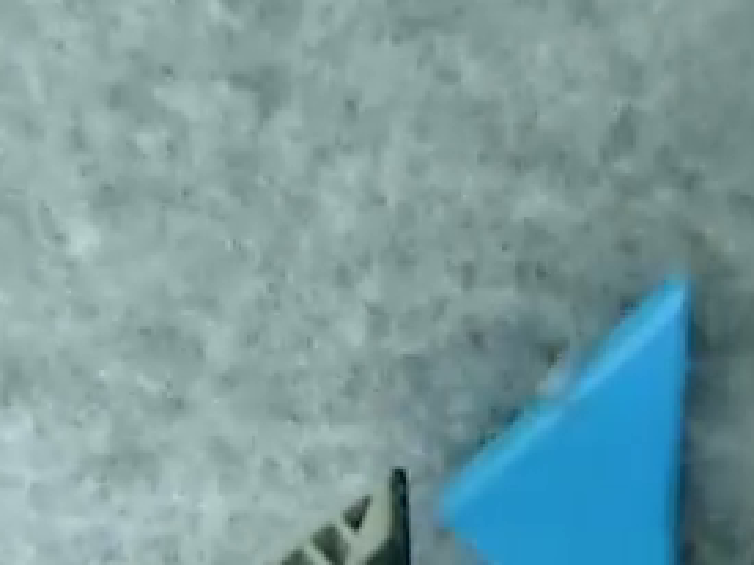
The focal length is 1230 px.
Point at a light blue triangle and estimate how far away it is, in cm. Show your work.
Location: (593, 495)
Edge pixels: (449, 488), (682, 499)
Apparent size = √((682 - 449)² + (499 - 488)²) = 233 px
Real size ≈ 2.4 cm
Distance from the camera = focal length × real size / apparent size = 1230 × 2.4 / 233 = 12.7 cm
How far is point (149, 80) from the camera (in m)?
0.124
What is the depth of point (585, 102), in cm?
12.6
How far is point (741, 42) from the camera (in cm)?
12.6
